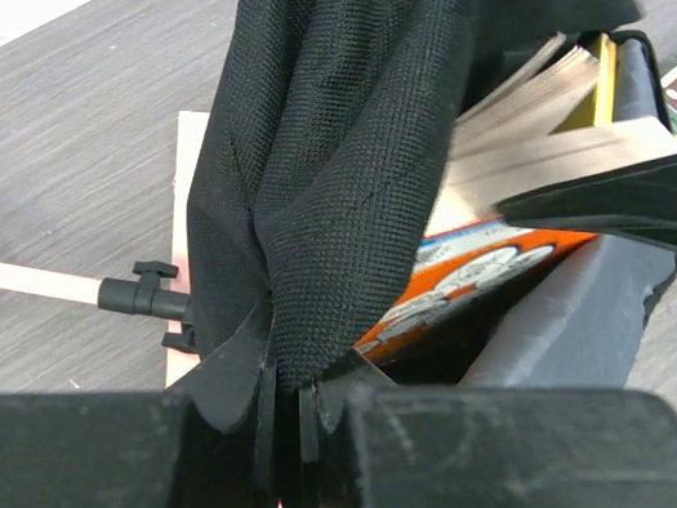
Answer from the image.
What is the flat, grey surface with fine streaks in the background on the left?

It is the floor, which has a grey wood-grain look.

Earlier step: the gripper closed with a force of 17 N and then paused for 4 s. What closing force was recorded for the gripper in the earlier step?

17 N

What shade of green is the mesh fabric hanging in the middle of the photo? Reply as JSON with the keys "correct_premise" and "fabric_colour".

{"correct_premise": false, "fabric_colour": "black"}

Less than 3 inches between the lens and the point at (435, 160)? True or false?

False.

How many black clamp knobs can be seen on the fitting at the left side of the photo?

Two black clamp knobs can be seen on the fitting.

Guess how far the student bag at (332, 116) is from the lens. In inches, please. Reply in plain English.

About 4.5 inches from the camera.

